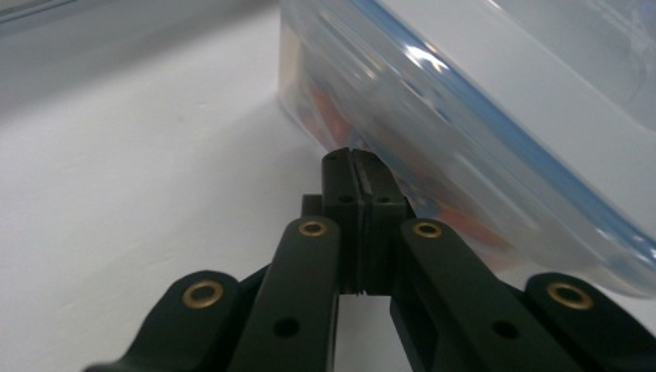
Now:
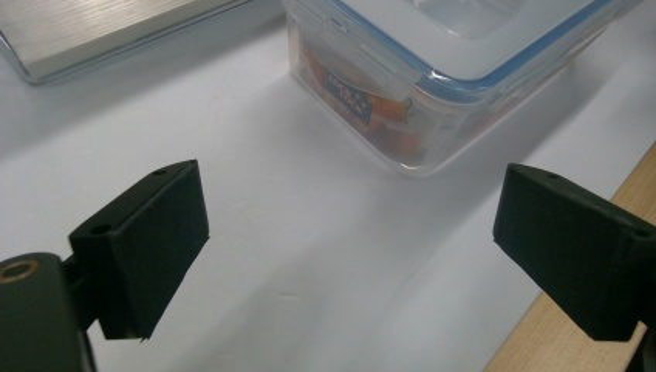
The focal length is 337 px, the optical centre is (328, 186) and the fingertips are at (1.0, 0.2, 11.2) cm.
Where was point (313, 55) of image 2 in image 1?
[330, 100]
